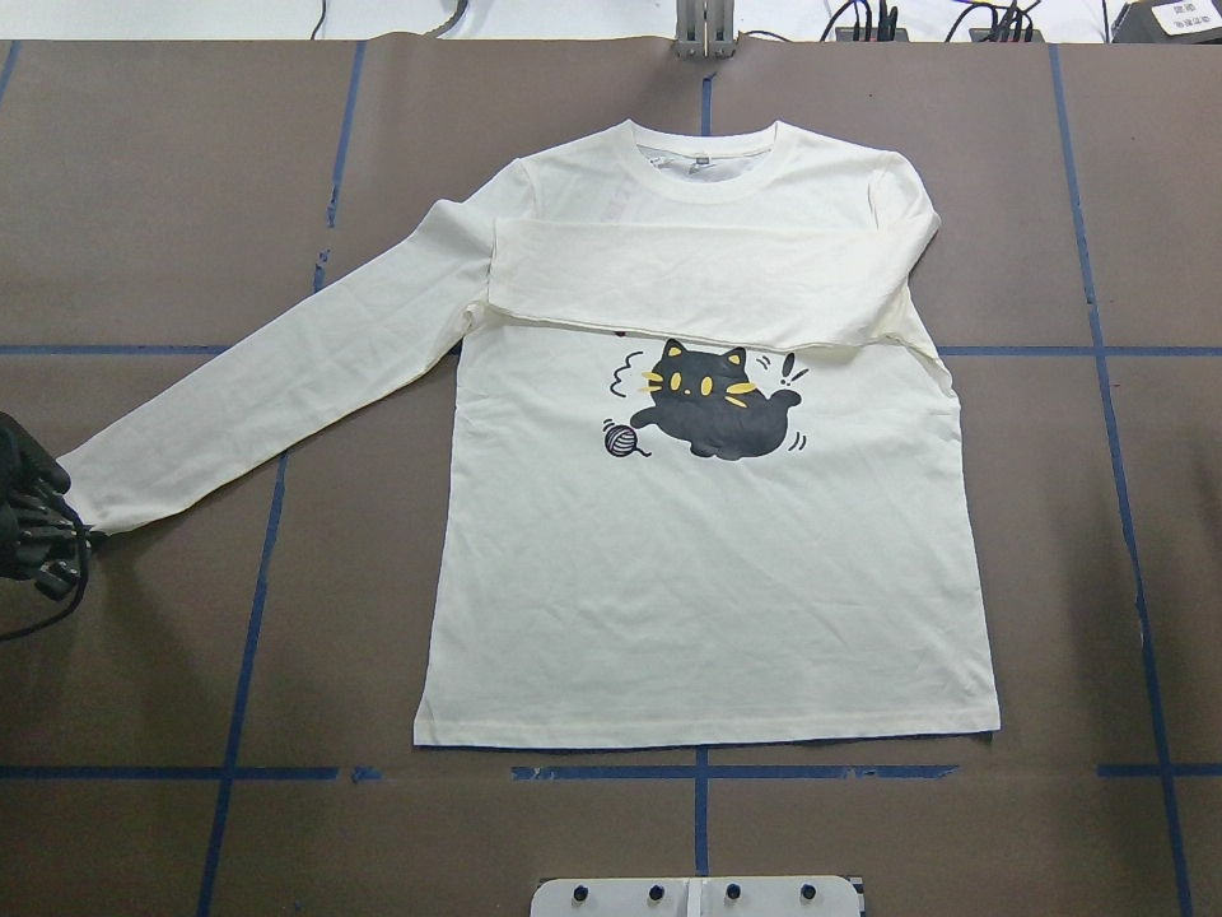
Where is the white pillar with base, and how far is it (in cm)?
(698, 895), 69.8 cm
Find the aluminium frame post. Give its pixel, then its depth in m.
(704, 28), 0.990 m
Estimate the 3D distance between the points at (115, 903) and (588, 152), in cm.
81.5
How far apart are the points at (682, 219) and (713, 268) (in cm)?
6.6
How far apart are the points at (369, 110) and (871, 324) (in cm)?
60.6
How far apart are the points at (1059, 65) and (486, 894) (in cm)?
104.3
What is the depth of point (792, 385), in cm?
88.4
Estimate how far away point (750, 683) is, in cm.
78.4
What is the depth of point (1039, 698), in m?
0.785
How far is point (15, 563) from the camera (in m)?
0.693
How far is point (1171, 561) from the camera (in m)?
0.824
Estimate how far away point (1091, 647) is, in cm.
79.5
